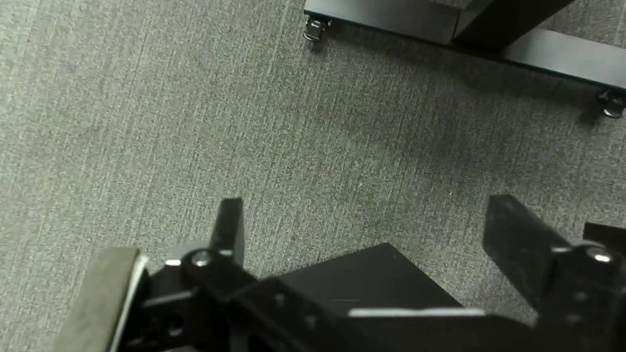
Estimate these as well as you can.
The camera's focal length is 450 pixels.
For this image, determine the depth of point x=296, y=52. 90.4 cm.
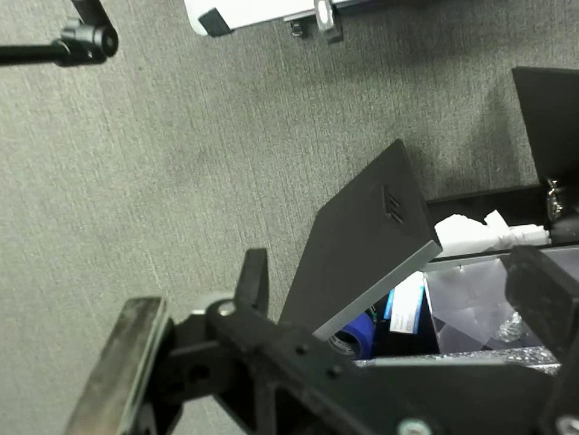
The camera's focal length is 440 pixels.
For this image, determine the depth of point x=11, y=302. 182.8 cm.
